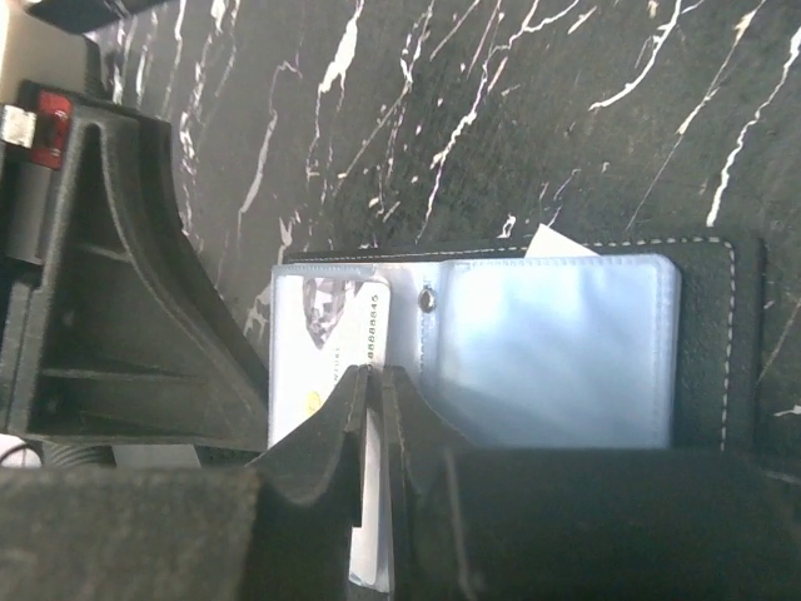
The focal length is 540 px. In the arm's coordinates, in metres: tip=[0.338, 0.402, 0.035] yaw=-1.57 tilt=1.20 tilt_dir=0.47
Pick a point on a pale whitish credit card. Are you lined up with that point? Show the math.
Pale whitish credit card: at (334, 332)
Spot straight below the gripper: (377, 375)
Gap right in the image ≈ -0.018 m
Gap up in the image ≈ 0.013 m
Image right, in the arm's axes = (cos(yaw), sin(yaw)) = (cos(-1.57), sin(-1.57)) = (0.001, -1.000)
Image up, in the arm's axes = (-sin(yaw), cos(yaw)) = (1.000, 0.001)
Move = gap right * image right + gap up * image up = -0.018 * (0.001, -1.000) + 0.013 * (1.000, 0.001) = (0.013, 0.018) m
New position = tip + move = (0.338, 0.402) + (0.013, 0.018) = (0.351, 0.420) m
Length of the move = sqrt(0.013^2 + 0.018^2) = 0.022 m
Lined up (within 0.02 m)? 0.022 >= 0.02, so no
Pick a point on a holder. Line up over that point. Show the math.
Holder: at (716, 338)
Spot straight below the gripper: (377, 375)
Gap right in the image ≈ 0.080 m
Gap up in the image ≈ 0.007 m
Image right, in the arm's axes = (cos(yaw), sin(yaw)) = (cos(-1.57), sin(-1.57)) = (0.001, -1.000)
Image up, in the arm's axes = (-sin(yaw), cos(yaw)) = (1.000, 0.001)
Move = gap right * image right + gap up * image up = 0.080 * (0.001, -1.000) + 0.007 * (1.000, 0.001) = (0.007, -0.080) m
New position = tip + move = (0.338, 0.402) + (0.007, -0.080) = (0.345, 0.322) m
Length of the move = sqrt(0.007^2 + (-0.080)^2) = 0.080 m
Lined up already (within 0.02 m)? 0.080 >= 0.02, so no
